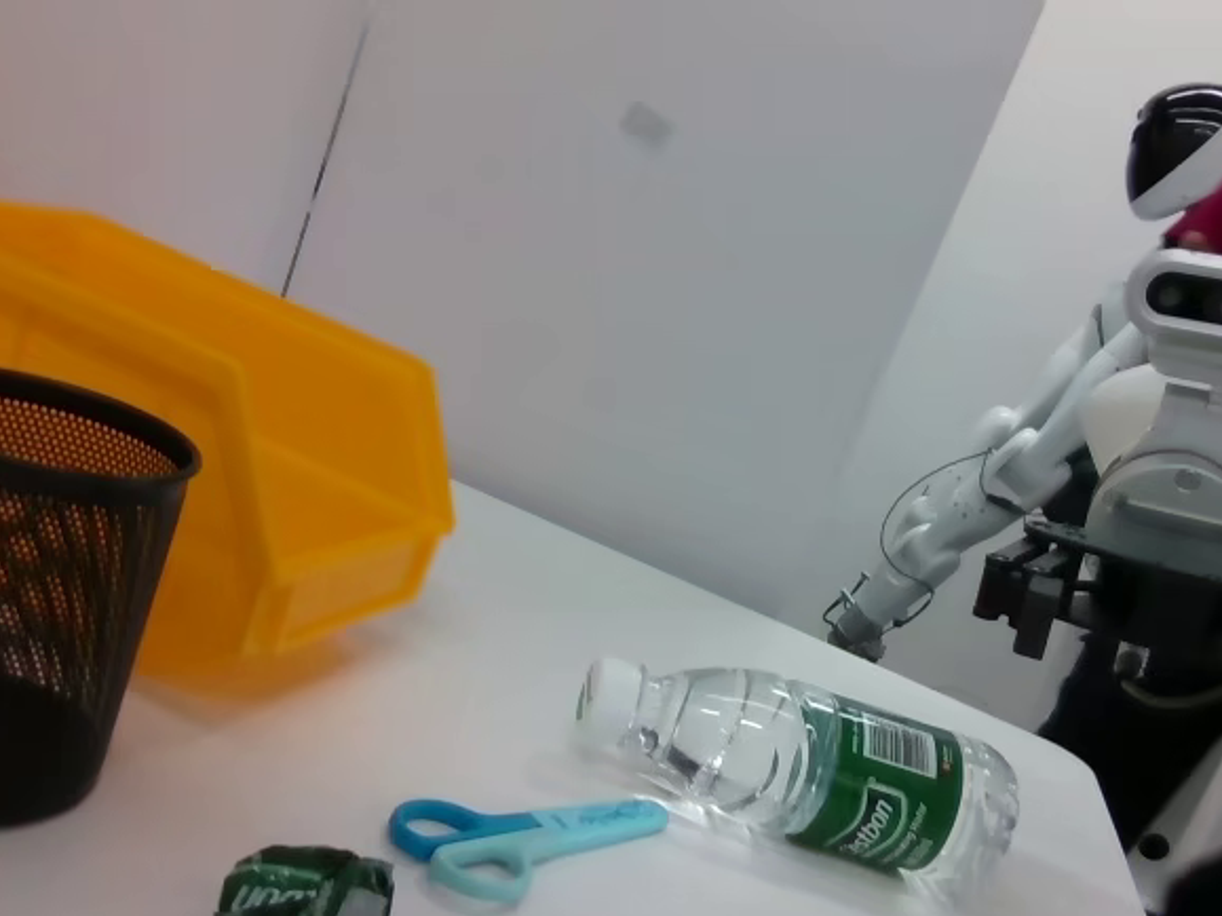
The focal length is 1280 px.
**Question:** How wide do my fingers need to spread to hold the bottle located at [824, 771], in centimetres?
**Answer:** Roughly 6.0 centimetres.

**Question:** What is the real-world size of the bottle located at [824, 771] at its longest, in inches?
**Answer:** Somewhere around 7.0 inches.

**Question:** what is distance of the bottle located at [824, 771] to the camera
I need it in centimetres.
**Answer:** Roughly 49.3 centimetres from the viewpoint.

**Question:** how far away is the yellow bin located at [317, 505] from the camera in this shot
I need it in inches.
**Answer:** About 21.6 inches from the camera.

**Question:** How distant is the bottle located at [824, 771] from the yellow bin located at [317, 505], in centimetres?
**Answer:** It's about 23.7 centimetres.

